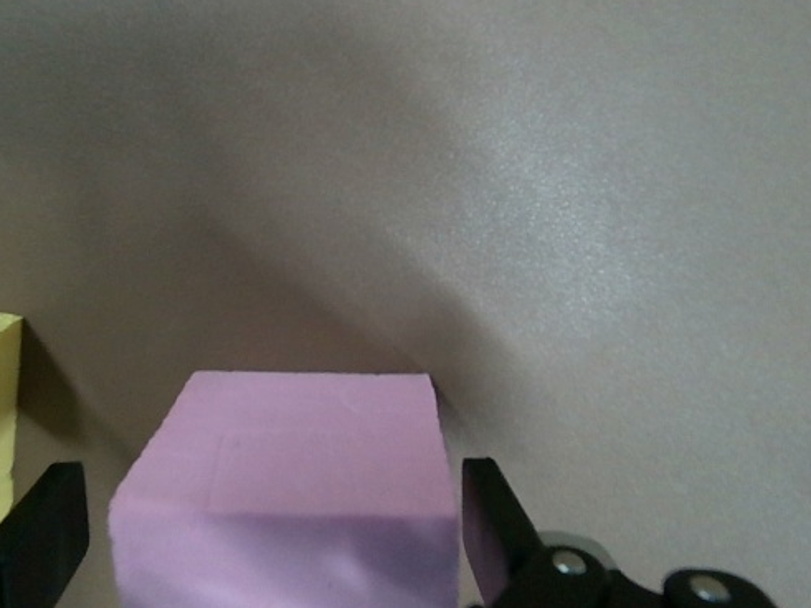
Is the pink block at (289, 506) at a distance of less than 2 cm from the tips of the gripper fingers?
no
